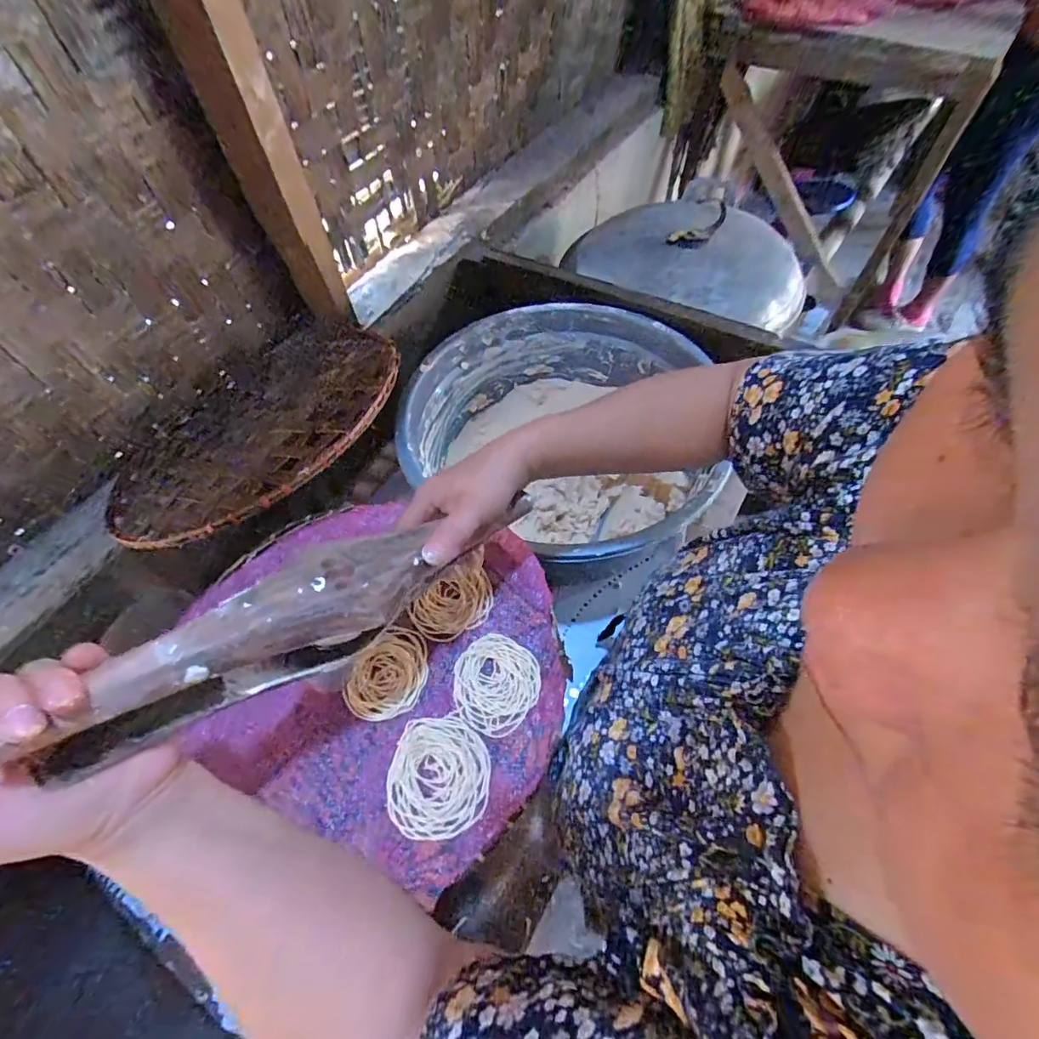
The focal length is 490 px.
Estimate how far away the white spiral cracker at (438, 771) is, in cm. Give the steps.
Edge pixels: (437, 718), (437, 842)
True span ≈ 9.6 cm
Apparent span = 842 − 718 = 124 px
Distance = focal length × true span / apparent span = 490 × 9.6 / 124 = 37.9 cm
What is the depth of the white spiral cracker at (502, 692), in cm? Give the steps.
Edge pixels: (496, 634), (496, 739)
True span ≈ 8.8 cm
Apparent span = 739 − 634 = 105 px
Distance = focal length × true span / apparent span = 490 × 8.8 / 105 = 41.1 cm
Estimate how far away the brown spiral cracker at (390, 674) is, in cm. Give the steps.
Edge pixels: (395, 626), (395, 717)
True span ≈ 7.8 cm
Apparent span = 717 − 626 = 91 px
Distance = focal length × true span / apparent span = 490 × 7.8 / 91 = 42.0 cm
